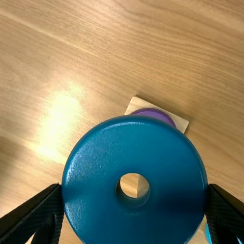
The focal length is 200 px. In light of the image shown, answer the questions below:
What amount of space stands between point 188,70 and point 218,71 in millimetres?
41

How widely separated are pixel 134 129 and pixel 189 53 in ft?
0.737

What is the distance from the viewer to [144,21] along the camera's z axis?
26.6cm

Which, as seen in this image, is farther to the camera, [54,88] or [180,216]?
[54,88]

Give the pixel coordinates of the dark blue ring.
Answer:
(134, 161)

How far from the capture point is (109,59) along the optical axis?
0.279 meters

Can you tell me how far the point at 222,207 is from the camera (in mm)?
65

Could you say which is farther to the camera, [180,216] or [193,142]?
[193,142]

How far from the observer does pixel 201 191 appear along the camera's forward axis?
82 mm

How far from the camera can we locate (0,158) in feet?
1.047

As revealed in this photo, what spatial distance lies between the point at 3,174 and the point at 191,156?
0.332 meters

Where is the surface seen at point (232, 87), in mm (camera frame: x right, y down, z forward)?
(155, -48, 265)

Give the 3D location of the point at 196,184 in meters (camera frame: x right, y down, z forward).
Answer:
(0.032, 0.026, 0.081)

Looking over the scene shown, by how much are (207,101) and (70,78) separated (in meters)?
0.199

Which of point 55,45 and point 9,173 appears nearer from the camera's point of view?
point 55,45

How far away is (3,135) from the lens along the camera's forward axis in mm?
313

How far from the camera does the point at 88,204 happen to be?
0.085 metres

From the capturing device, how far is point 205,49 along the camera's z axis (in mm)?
262
